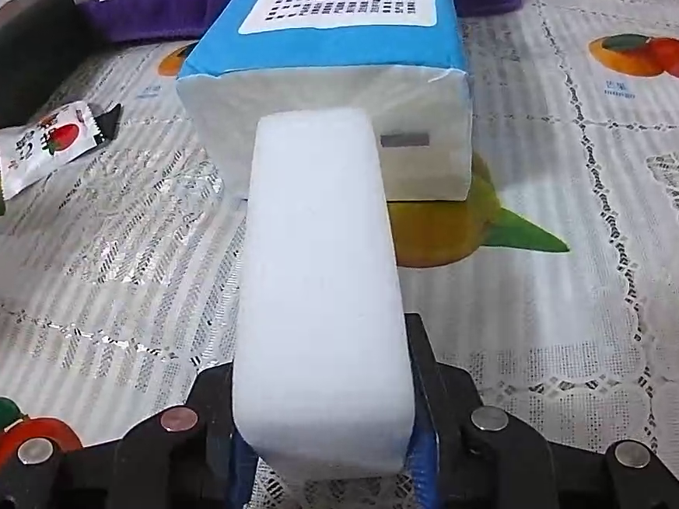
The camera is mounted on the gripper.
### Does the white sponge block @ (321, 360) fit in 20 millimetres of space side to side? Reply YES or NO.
NO.

